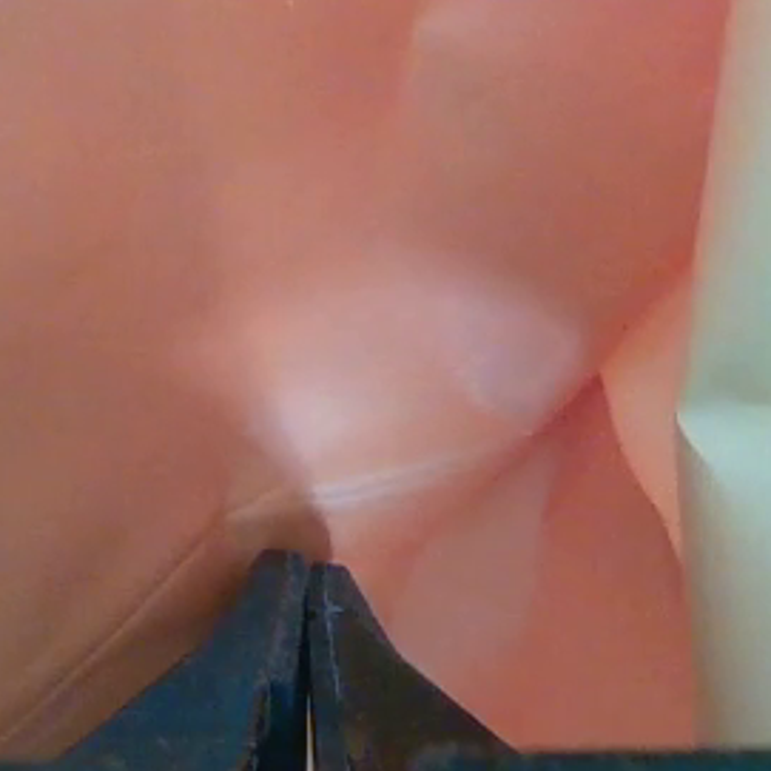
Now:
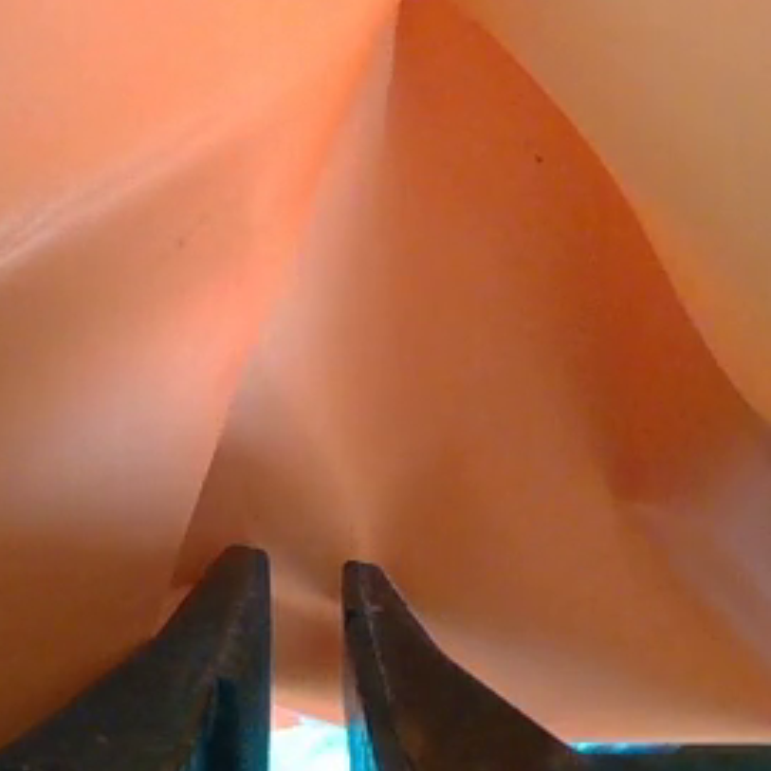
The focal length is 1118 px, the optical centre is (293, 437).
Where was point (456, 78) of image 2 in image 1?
[579, 557]
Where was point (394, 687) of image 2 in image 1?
on the gripper
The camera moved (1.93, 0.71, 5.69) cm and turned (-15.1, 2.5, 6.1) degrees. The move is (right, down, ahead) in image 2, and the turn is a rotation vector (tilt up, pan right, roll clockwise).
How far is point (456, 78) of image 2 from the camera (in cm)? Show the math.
In image 1: (579, 557)
Lens distortion: small
Corrected for the turn = (579, 557) rotated by (15.1, -2.5, -6.1) degrees = (525, 233)
Parallax in y = 233 - 78 = 155 px
Pixels from centre = 233 - 437 = -204 px
Depth = (focal length * move down - pixels from centre * move ahead) / parallax = (1118 * 0.71 - (-204) * 5.69) / 155 = (793.78 - (-1160.76)) / 155 = 1954.54 / 155 = 12.6 cm
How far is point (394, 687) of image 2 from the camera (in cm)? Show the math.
In image 1: it moves with the camera, so can't triangulate
Depth: about 9.5 cm
